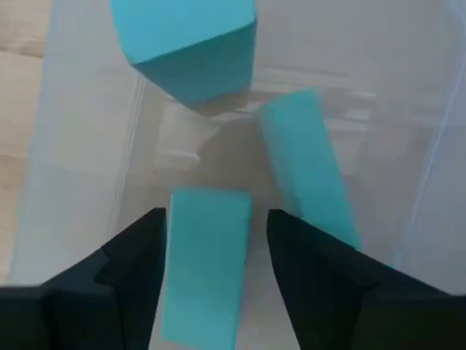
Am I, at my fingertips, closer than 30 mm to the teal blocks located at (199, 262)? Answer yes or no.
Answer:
Yes.
